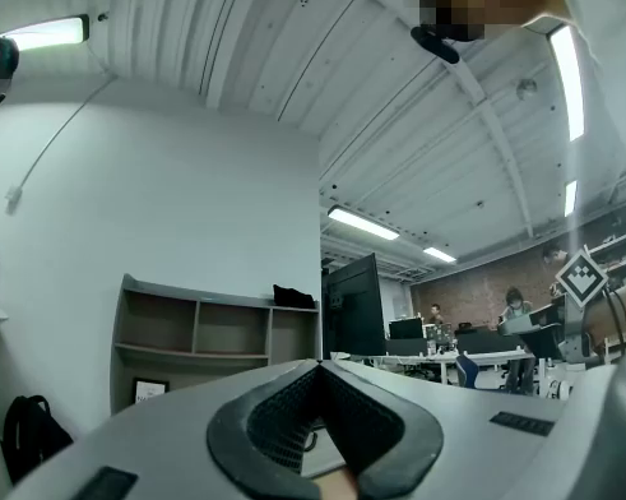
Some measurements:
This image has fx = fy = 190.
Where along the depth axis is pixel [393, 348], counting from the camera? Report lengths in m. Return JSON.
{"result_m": 2.62}
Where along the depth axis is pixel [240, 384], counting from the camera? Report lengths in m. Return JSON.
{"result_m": 0.07}
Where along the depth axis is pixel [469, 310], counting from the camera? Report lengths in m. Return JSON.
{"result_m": 3.94}
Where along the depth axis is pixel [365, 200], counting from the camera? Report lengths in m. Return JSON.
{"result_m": 2.69}
